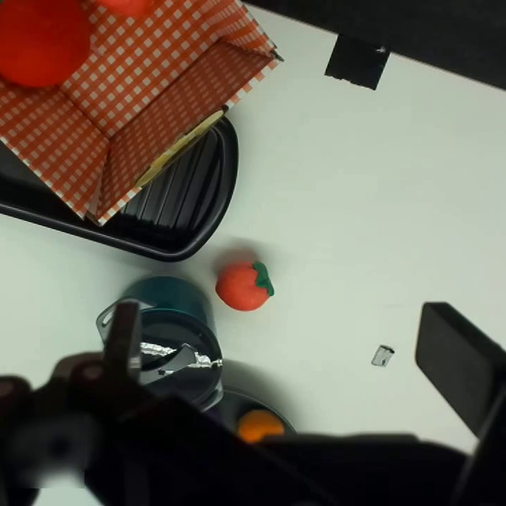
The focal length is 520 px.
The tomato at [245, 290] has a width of 5.2 centimeters.
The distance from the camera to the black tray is 52.5 centimeters.
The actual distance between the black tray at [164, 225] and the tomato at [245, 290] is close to 10.5 centimeters.
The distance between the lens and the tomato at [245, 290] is 50.5 centimeters.
